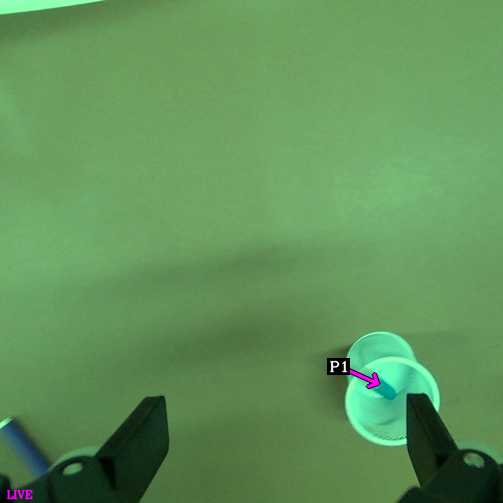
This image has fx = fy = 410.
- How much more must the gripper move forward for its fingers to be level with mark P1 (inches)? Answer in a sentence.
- Depth-wise, along the approach, mark P1 lies in front of the fingers by 11.7 inches.
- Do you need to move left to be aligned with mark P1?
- No.
